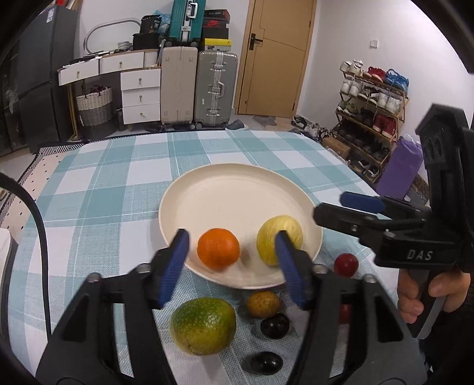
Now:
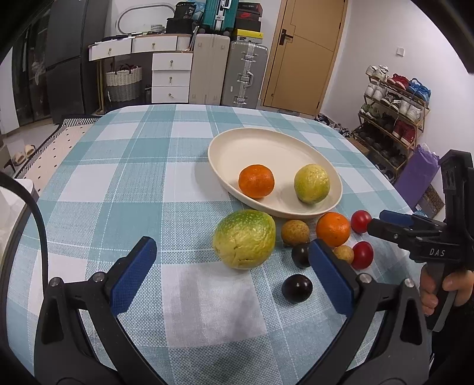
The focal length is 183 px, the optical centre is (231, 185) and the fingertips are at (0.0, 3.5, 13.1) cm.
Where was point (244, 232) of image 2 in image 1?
[194, 334]
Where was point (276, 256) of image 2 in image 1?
[244, 330]
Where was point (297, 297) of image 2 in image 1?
[266, 372]
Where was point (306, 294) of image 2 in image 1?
[275, 370]
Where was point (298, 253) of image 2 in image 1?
[267, 327]
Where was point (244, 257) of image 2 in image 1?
[200, 353]
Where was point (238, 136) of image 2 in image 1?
[197, 179]
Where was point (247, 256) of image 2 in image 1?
[203, 353]
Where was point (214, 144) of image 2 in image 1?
[167, 200]
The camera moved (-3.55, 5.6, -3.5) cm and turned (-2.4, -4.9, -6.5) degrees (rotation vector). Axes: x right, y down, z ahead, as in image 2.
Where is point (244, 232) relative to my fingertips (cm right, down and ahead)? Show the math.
Match in image 1: (194, 334)
Lens distortion: too large to triangulate
Depth ≈ 12.8 cm
Right of the camera = (x - centre x) × depth / focal length = (244 - 231) × 12.8 / 183 = 0.9 cm
Down from the camera = (y - centre y) × depth / focal length = (232 - 185) × 12.8 / 183 = 3.3 cm
From the fingertips = (right, down, depth) - fingertips = (0.9, 3.3, 12.8) - (0.0, 3.5, 13.1) = (0.9, -0.2, -0.3) cm
Would closing now pinch that exact spot? yes
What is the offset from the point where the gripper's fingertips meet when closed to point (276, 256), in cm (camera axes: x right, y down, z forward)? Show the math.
Match in image 1: (244, 330)
Lens distortion: too large to triangulate
Depth ≈ 16.6 cm
Right of the camera ≈ 4.4 cm
Down from the camera ≈ 7.0 cm
From the fingertips = (right, down, depth) - fingertips = (4.4, 7.0, 16.6) - (0.0, 3.5, 13.1) = (4.4, 3.5, 3.5) cm
Would closing now pinch that exact spot? no
